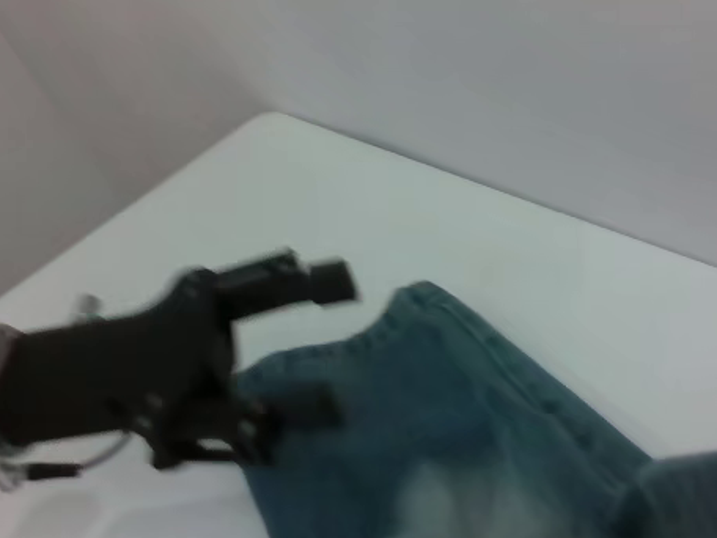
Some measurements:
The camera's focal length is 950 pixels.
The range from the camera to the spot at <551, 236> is 62.5 centimetres.
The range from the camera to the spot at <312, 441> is 55.5 centimetres.
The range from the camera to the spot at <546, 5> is 50.9 centimetres.
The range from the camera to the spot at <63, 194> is 156.0 centimetres.
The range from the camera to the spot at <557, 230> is 62.7 centimetres.
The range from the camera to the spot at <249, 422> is 40.5 centimetres.
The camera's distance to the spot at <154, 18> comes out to 97.5 centimetres.
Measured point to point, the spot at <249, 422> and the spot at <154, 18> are 67.0 centimetres apart.
